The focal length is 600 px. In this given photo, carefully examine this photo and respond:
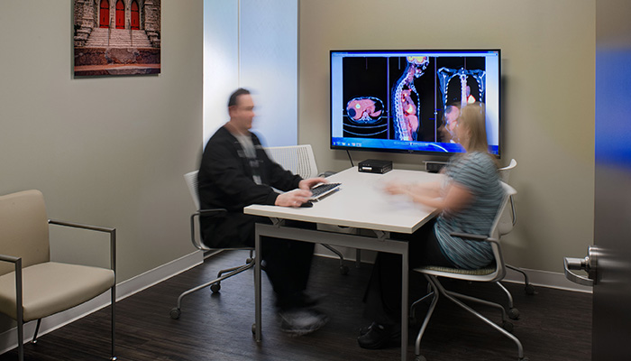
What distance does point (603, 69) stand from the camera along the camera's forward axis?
2.54 feet

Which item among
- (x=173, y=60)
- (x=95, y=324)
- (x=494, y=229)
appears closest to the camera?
(x=494, y=229)

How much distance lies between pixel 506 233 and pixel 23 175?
9.82ft

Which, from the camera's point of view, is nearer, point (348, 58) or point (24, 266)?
point (24, 266)

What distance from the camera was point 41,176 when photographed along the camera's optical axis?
3410 millimetres

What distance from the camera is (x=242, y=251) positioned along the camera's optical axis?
5.17m

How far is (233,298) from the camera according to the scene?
4078 millimetres

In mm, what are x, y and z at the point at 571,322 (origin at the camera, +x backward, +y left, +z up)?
(-3697, -1582, -879)

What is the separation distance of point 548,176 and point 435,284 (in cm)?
140

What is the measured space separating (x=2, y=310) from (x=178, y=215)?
6.27 feet

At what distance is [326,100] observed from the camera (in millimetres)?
4926

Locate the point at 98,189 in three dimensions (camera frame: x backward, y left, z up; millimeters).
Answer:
(-3814, 1384, -60)

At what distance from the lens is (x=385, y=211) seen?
317cm

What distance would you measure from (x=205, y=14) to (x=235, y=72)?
0.60 m

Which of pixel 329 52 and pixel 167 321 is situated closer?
pixel 167 321

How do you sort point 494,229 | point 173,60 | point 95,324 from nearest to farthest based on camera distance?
point 494,229 → point 95,324 → point 173,60

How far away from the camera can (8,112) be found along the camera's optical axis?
3184mm

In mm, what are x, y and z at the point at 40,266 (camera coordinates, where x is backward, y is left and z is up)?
(-3195, 1473, -460)

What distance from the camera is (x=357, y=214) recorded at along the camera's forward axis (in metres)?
3.08

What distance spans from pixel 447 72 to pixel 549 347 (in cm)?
201

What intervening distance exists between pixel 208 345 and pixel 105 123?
1.57 metres

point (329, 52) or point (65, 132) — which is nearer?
point (65, 132)

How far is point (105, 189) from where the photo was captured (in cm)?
387
